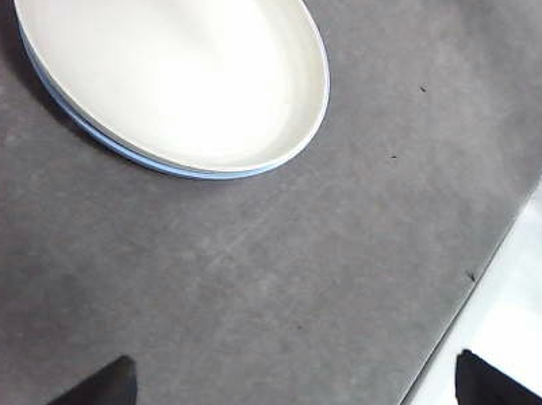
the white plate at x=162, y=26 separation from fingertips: 34.0 centimetres
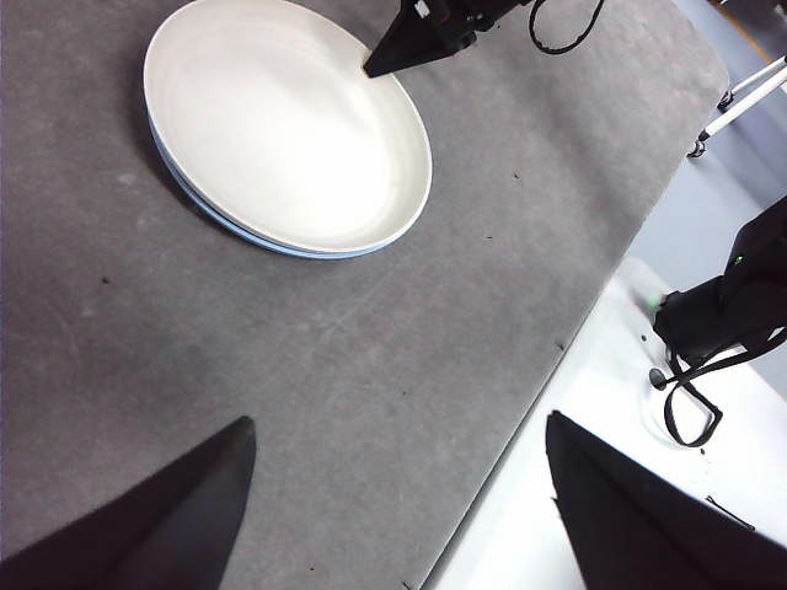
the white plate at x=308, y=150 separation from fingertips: 32.5 centimetres
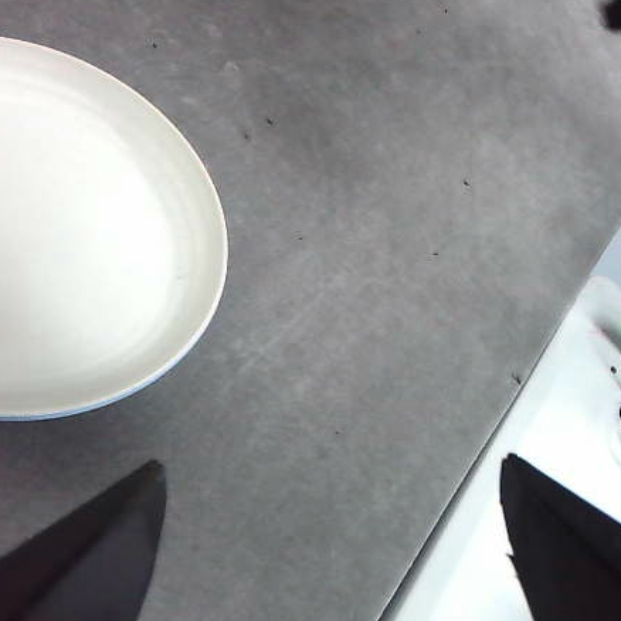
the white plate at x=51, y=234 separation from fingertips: 26.2 centimetres
